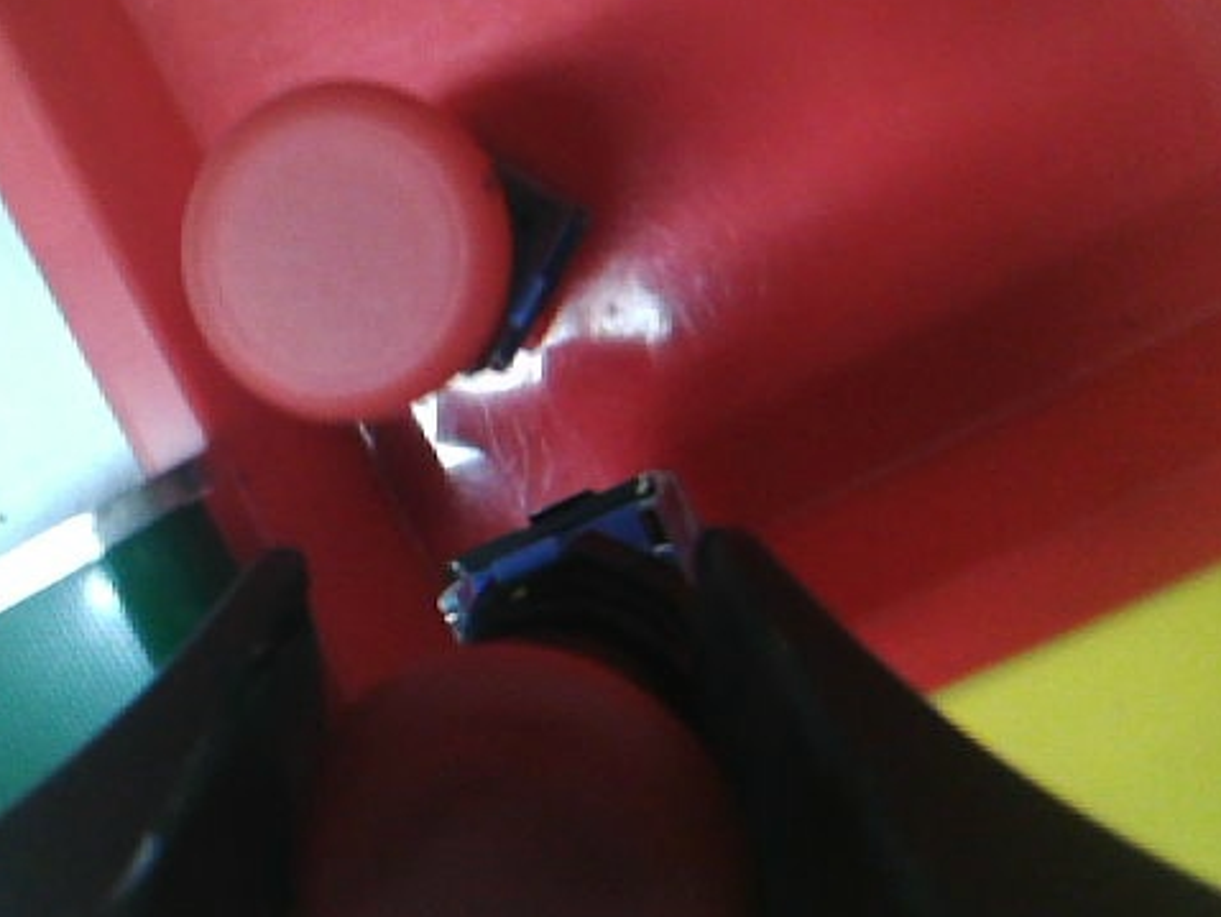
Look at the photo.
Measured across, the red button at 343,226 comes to 3.7 centimeters.
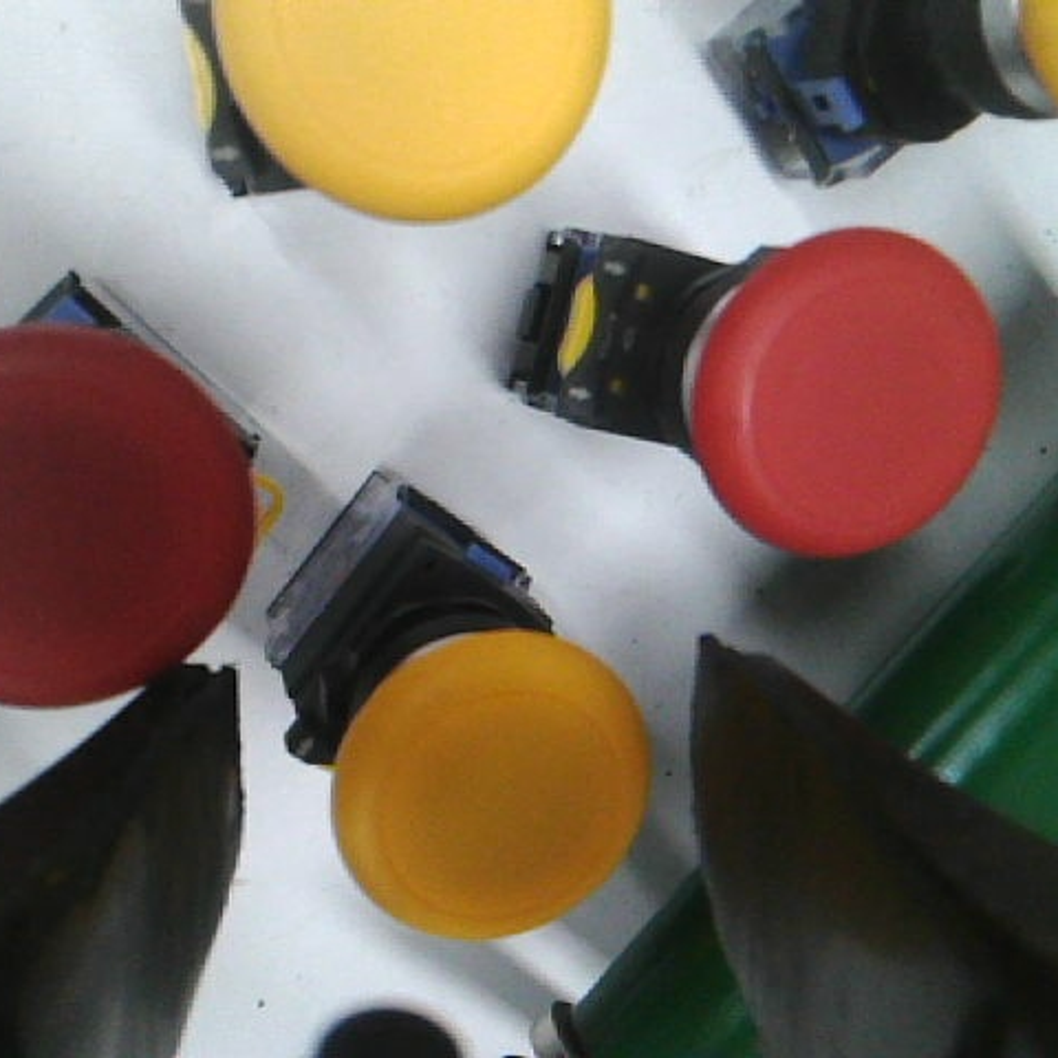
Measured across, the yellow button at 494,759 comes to 3.7 centimeters.
